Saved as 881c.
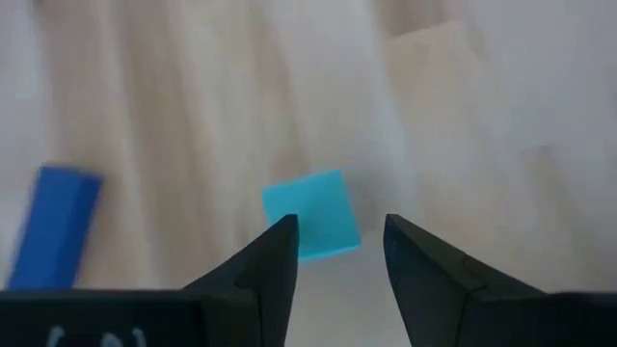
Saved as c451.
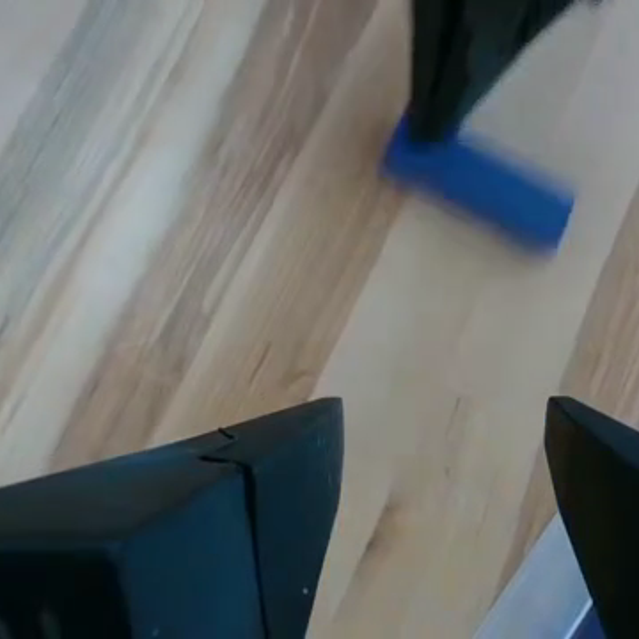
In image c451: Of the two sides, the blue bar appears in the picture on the right.
